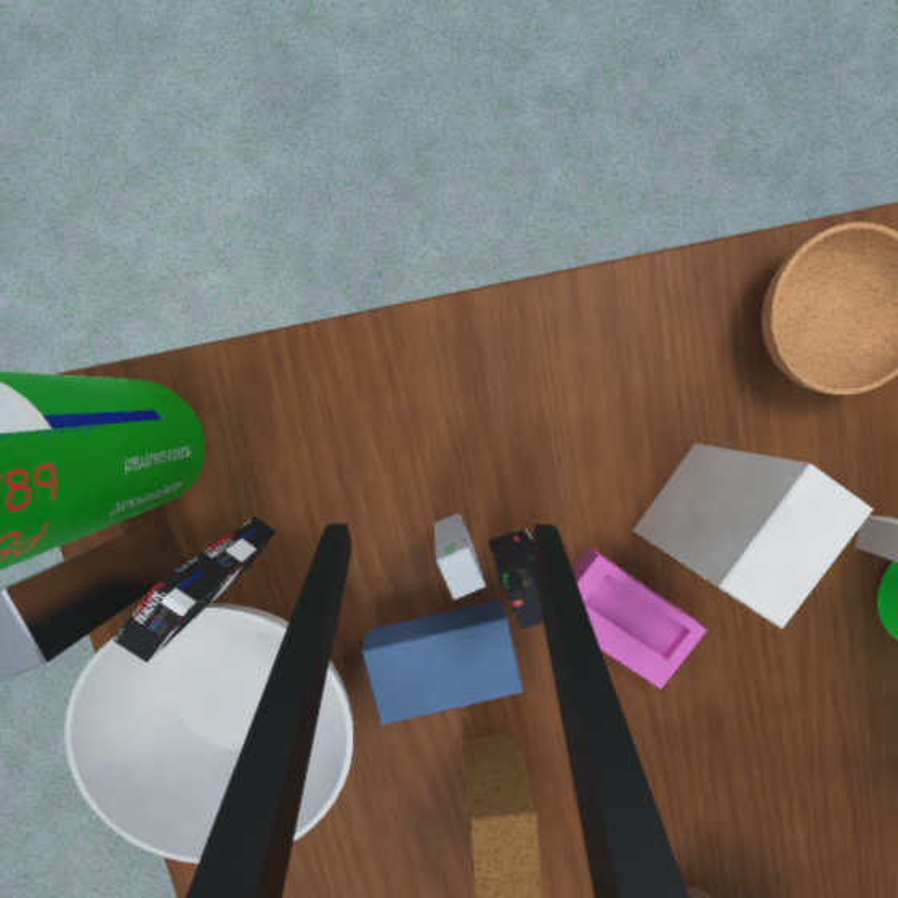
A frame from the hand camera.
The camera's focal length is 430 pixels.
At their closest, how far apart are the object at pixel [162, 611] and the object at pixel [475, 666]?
7.4 cm
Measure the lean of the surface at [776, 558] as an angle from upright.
90 degrees
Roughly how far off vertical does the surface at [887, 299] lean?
48 degrees
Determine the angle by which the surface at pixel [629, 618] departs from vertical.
89 degrees
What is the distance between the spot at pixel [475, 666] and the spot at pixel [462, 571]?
7.6 cm
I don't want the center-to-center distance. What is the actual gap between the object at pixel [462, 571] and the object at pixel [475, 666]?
3.3 cm
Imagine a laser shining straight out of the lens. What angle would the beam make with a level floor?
83 degrees
